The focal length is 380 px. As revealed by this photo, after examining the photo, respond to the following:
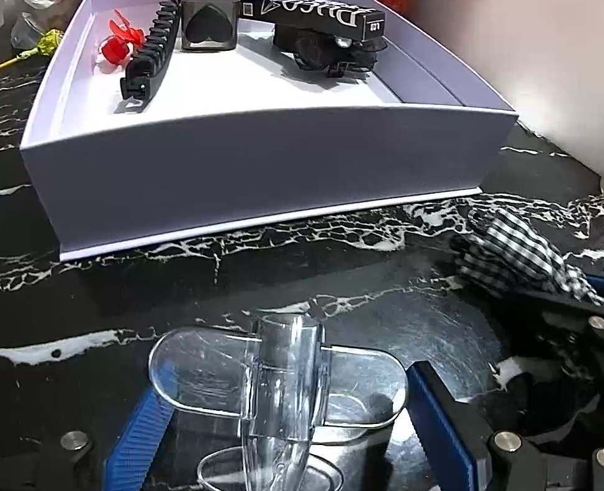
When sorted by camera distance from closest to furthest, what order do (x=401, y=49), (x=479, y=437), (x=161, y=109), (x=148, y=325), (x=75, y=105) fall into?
1. (x=479, y=437)
2. (x=148, y=325)
3. (x=75, y=105)
4. (x=161, y=109)
5. (x=401, y=49)

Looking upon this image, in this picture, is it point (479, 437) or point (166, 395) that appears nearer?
point (479, 437)

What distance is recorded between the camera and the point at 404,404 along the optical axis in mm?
107

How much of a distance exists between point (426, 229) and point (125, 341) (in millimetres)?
147

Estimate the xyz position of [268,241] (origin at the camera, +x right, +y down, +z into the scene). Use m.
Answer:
(-0.014, -0.002, 0.164)

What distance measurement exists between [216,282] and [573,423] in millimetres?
175

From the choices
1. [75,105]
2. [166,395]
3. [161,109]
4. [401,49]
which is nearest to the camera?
[166,395]

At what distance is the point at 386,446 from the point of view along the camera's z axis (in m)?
0.12

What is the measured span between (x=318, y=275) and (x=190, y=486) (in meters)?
0.10

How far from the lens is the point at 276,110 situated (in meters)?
0.12

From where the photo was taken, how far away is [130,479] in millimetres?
70

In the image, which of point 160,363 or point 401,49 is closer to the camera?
point 160,363

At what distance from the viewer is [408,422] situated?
0.12 meters

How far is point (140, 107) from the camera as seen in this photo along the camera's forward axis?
0.683ft

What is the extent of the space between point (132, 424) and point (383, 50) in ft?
0.94

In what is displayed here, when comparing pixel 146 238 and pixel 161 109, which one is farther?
pixel 161 109

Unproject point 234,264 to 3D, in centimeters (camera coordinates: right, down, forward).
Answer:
(-2.8, 0.8, 15.4)

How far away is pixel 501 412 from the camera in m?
0.13

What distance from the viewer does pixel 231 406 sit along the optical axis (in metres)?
0.10

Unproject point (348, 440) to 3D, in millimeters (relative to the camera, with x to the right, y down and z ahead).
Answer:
(16, 66, 117)

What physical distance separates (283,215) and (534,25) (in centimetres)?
28.3

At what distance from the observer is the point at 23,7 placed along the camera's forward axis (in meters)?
0.22

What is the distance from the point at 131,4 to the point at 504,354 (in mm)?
343
